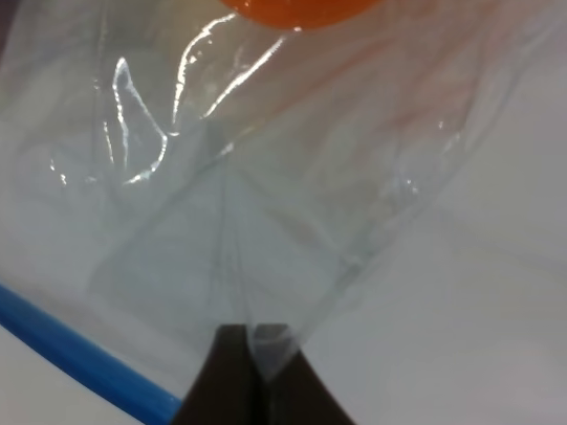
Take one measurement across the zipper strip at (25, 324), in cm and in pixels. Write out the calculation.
True span ≈ 1.5 cm
Edges: (17, 337), (36, 309)
Apparent span = √((36 − 17)² + (337 − 309)²) = 34 px
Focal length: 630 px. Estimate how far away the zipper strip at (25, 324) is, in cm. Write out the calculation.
Depth = focal length × true span / apparent span = 630 × 1.5 / 34 = 27.8 cm
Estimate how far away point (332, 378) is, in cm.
21.1
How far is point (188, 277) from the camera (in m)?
0.26
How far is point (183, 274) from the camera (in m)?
0.26
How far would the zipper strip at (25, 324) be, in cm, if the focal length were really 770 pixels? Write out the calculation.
Depth = focal length × true span / apparent span = 770 × 1.5 / 34 = 34.0 cm
